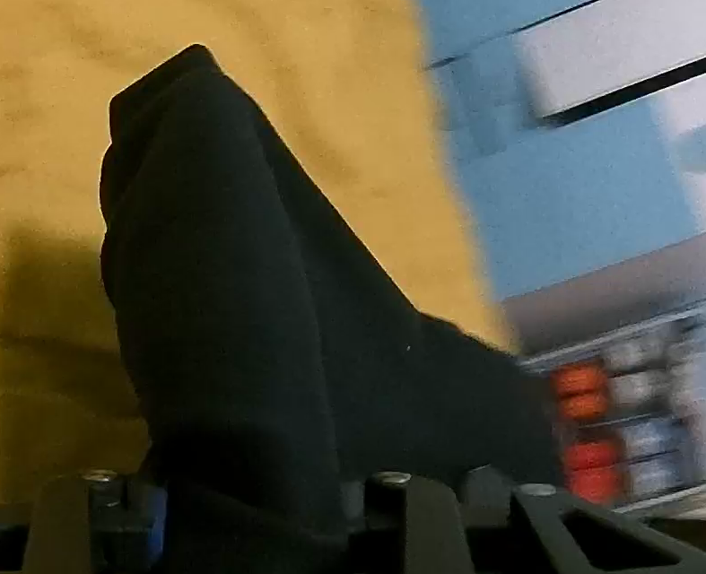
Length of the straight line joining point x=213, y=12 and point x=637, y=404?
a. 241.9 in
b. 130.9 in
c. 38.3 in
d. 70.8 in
d.
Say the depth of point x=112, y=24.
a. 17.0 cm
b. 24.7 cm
b.
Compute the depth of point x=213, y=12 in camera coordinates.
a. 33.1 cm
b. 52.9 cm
a.
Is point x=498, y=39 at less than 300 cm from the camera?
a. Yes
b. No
a.
